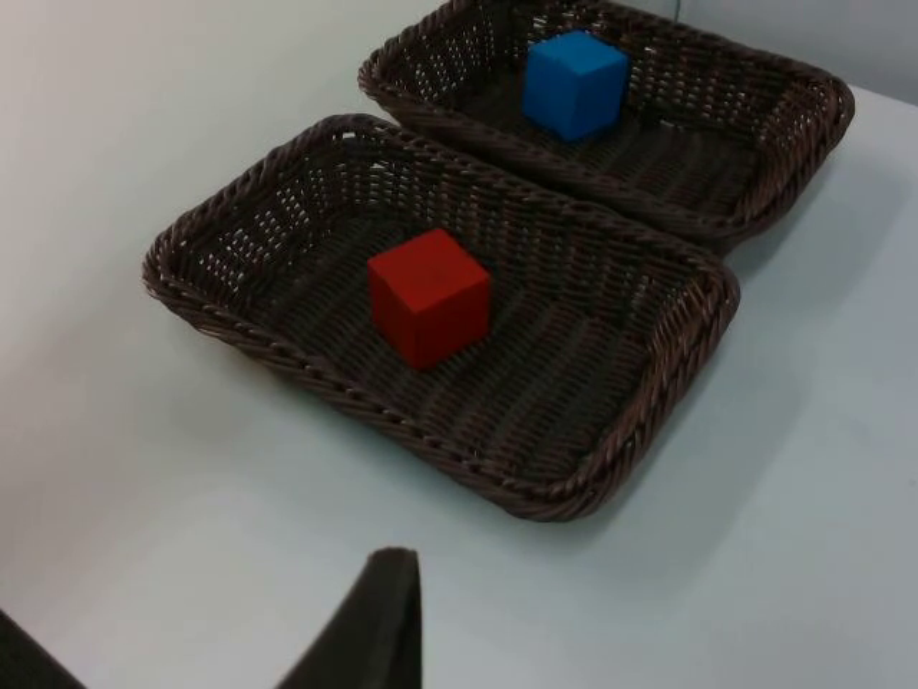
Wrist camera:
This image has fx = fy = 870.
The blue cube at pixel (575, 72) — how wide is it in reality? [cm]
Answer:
6.8 centimeters
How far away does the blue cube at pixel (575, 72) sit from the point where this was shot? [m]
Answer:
0.579 meters
